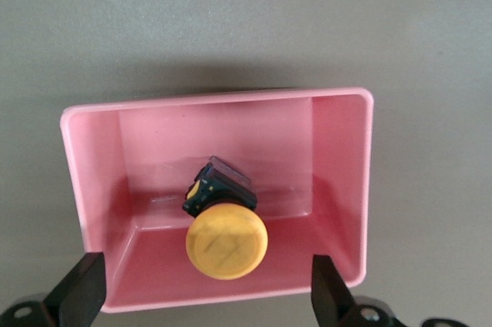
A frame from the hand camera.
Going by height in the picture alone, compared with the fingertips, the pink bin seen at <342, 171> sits higher.
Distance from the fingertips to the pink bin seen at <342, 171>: 4 inches.
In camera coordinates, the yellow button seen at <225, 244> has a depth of 6 inches.
